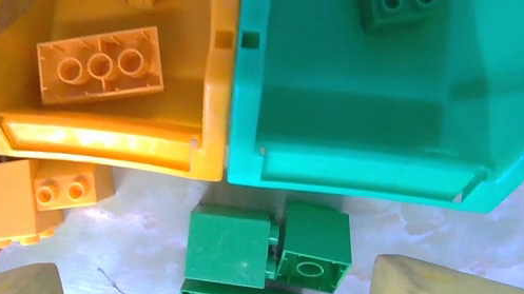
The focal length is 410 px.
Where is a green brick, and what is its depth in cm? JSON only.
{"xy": [230, 252], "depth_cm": 19.4}
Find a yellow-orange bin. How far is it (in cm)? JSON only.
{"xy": [2, 1], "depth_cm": 19.0}
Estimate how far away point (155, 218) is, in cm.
23.0
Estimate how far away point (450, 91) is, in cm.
21.1
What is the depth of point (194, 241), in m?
0.196
